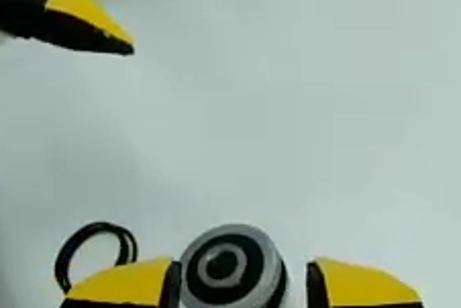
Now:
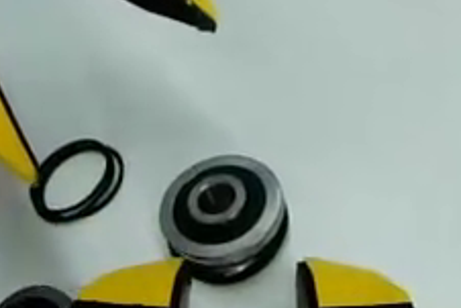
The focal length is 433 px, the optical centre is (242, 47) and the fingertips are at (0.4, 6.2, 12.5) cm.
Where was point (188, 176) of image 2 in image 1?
[196, 246]
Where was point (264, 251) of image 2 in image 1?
[267, 304]
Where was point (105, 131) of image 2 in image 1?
[113, 210]
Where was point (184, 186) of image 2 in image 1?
[193, 256]
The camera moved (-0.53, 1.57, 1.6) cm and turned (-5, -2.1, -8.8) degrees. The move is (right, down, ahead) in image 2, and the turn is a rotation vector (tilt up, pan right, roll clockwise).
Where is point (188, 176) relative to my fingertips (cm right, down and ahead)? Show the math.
In image 1: (196, 246)
Lens distortion: too large to triangulate
Depth by eye ≈ 14.6 cm
Right of the camera ≈ -1.9 cm
Down from the camera ≈ 4.5 cm
Offset = (right, down, depth) − fingertips = (-1.9, 4.5, 14.6) − (0.4, 6.2, 12.5) = (-2.3, -1.7, 2.1) cm
Between the fingers? no
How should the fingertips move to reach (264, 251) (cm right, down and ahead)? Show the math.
In image 1: (267, 304)
Lens distortion: too large to triangulate
Depth by eye ≈ 12.5 cm
Right of the camera ≈ 0.7 cm
Down from the camera ≈ 6.4 cm
Offset = (right, down, depth) − fingertips = (0.7, 6.4, 12.5) − (0.4, 6.2, 12.5) = (0.3, 0.2, 0.0) cm
Between the fingers? yes
